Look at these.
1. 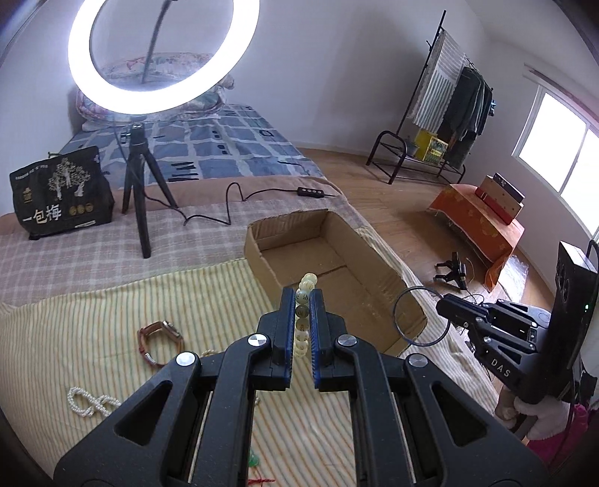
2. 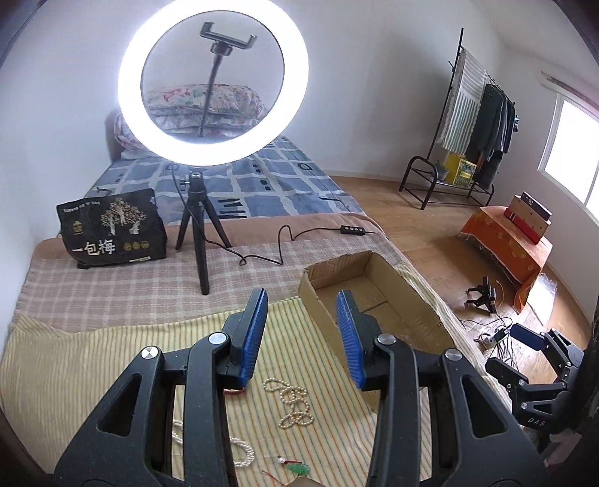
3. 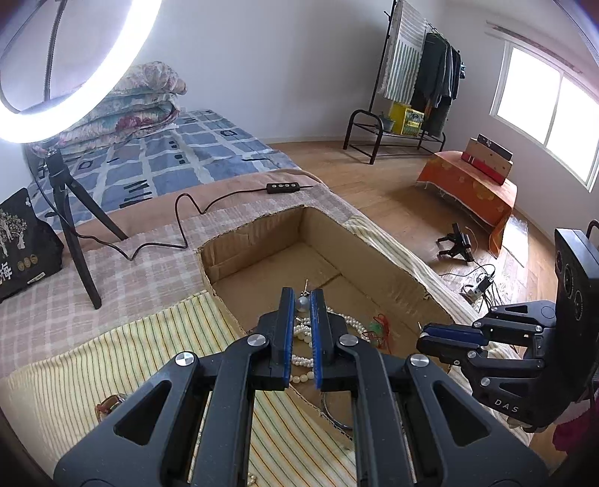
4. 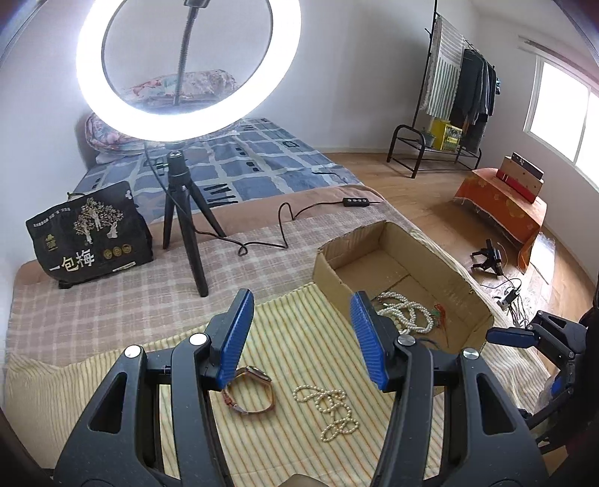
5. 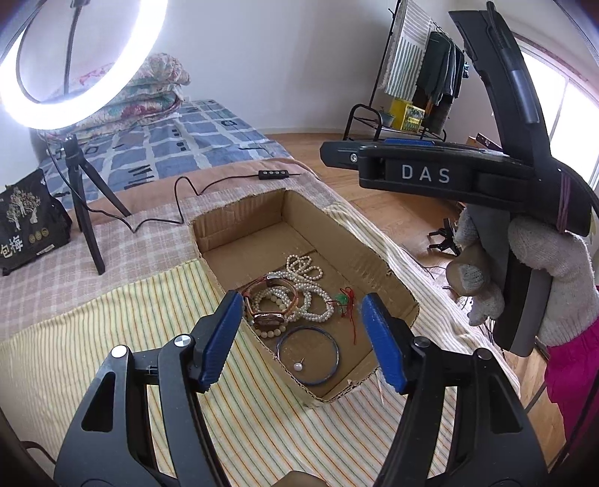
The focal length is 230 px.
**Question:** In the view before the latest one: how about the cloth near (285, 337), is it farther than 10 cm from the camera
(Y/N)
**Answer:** Y

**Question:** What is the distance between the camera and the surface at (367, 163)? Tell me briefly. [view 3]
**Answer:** Somewhere near 165.3 cm.

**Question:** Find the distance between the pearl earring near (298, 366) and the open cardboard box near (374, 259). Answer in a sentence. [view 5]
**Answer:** It comes to 15.8 cm.

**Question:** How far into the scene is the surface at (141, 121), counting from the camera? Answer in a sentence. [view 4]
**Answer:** It's 18.6 cm away.

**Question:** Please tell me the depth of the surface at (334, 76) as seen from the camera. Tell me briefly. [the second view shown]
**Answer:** Maybe 133.6 cm.

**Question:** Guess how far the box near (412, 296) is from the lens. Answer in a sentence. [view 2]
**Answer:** It's roughly 37.0 cm from the lens.

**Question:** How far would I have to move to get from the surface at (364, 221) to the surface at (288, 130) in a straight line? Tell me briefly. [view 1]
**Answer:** Approximately 136.6 cm.

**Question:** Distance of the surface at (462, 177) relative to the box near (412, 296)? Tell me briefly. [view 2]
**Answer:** roughly 203.5 cm

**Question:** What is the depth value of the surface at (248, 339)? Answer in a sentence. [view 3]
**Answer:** The camera is 7.7 cm from the surface at (248, 339).

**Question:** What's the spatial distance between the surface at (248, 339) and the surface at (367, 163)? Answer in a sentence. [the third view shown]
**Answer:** They're about 176.9 cm apart.

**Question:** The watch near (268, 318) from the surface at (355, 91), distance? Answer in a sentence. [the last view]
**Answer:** I get 215.3 cm.

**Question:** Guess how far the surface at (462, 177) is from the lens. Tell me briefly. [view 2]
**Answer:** 174.8 cm.

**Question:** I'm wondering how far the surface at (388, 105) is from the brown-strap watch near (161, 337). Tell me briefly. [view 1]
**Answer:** About 228.7 cm.

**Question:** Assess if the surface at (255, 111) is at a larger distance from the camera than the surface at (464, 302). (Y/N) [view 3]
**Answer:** Y

